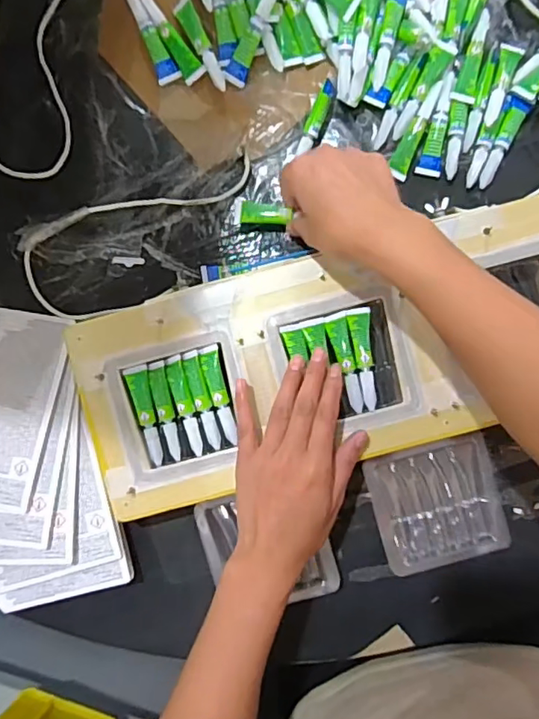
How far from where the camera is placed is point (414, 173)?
1.564 feet

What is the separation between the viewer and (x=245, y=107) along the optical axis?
0.482 metres

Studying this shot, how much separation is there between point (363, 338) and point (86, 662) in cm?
66.3

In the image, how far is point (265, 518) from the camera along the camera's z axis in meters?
0.392

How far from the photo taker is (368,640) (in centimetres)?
46.5

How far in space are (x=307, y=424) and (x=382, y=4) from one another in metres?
0.348

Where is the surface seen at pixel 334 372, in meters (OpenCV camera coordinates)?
(0.052, 0.012, 0.423)

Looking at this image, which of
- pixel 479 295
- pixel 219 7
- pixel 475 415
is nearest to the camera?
pixel 479 295

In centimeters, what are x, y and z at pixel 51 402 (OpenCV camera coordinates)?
(-18.4, 3.8, 47.5)

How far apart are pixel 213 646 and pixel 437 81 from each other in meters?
0.474

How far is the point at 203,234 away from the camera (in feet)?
1.609

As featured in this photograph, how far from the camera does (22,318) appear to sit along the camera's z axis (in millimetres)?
501

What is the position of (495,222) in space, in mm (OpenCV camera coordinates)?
(180, -107, 432)

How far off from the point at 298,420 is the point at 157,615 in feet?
0.752

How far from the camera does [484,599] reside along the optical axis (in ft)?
1.517

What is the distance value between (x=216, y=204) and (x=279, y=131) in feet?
0.268

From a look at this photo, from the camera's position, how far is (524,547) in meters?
0.453

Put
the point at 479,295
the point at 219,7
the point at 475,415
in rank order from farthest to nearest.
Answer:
the point at 219,7 → the point at 475,415 → the point at 479,295

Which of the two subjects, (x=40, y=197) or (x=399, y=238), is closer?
(x=399, y=238)

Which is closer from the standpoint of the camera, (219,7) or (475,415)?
(475,415)

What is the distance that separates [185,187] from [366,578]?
37.6 cm

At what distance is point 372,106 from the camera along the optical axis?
0.473 meters

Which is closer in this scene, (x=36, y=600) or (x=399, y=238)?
(x=399, y=238)
